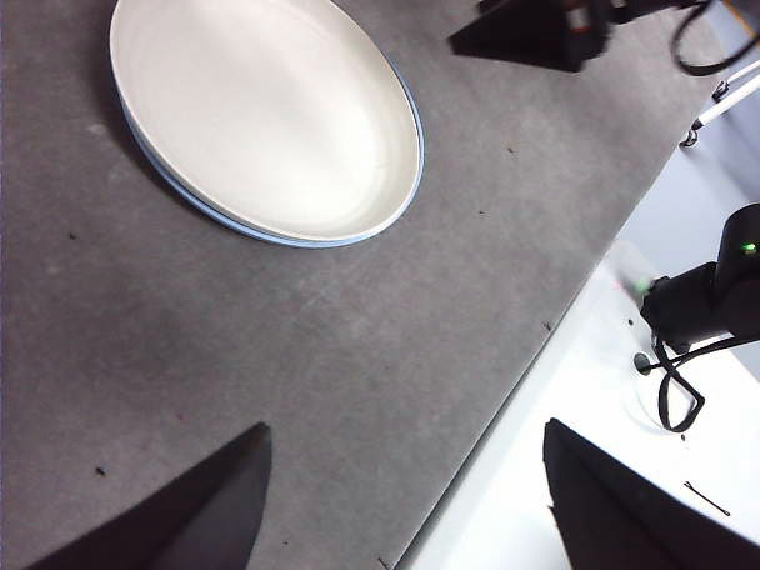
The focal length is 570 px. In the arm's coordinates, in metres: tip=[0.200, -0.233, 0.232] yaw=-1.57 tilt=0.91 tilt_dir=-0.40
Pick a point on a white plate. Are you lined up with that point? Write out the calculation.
White plate: pixel (273, 111)
Spot straight below the gripper: (232, 521)
Offset right in the image ≈ -0.010 m, ignoring height (the point only appears right of the landing spot because of the viewpoint)
Offset up in the image ≈ 0.255 m
Image right, in the arm's axes = (cos(yaw), sin(yaw)) = (cos(-1.57), sin(-1.57)) = (0.001, -1.000)
Image up, in the arm's axes = (-sin(yaw), cos(yaw)) = (1.000, 0.001)
Move = offset right · image right + offset up · image up = -0.010 · (0.001, -1.000) + 0.255 · (1.000, 0.001) = (0.255, 0.010) m
Goal = tip + move = (0.200, -0.233) + (0.255, 0.010) = (0.455, -0.223) m
Distance to move = √(0.255² + 0.010²) = 0.255 m
Lined up (within 0.02 m)? 0.255 ≥ 0.02, so no
